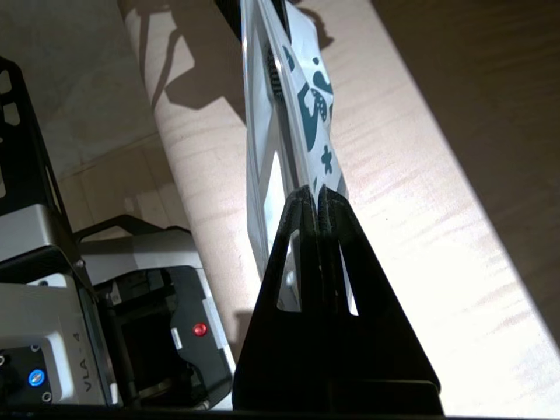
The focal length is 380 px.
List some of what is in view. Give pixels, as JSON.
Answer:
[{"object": "bag", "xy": [312, 98]}]

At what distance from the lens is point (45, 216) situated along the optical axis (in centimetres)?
43.3

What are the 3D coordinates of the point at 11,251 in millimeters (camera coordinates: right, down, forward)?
(-302, 46, 419)

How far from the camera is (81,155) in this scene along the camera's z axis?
3.980ft

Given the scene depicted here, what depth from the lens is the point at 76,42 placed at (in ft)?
4.391

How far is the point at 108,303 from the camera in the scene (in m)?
0.538

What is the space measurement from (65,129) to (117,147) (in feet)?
0.677

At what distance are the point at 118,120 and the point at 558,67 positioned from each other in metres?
1.219

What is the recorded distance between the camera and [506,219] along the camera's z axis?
0.272 m

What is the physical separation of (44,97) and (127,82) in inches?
11.89

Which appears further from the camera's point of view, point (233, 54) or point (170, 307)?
point (170, 307)

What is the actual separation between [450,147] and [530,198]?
0.069 metres

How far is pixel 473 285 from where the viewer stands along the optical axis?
26.1 cm

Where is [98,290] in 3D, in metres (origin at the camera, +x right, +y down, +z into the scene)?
(-0.410, 0.182, 0.846)

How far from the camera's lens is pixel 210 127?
30.2 centimetres

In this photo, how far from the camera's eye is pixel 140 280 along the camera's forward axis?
2.755ft

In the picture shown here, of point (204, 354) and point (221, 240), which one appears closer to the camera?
point (221, 240)

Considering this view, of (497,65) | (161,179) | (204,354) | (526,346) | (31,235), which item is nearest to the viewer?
(526,346)
